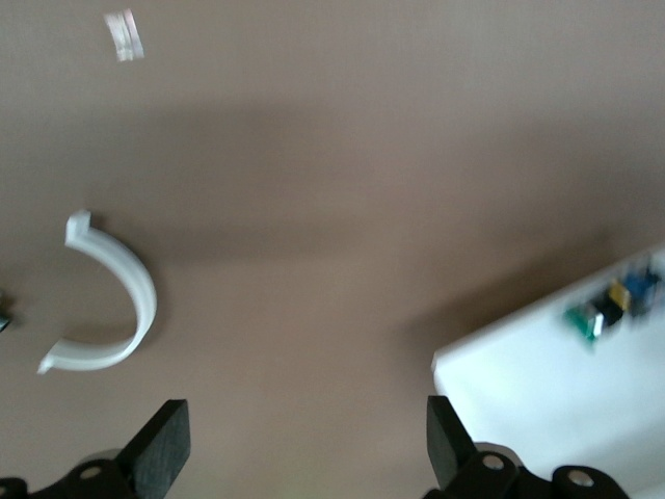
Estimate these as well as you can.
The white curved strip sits 0.402 m from the gripper's fingertips.
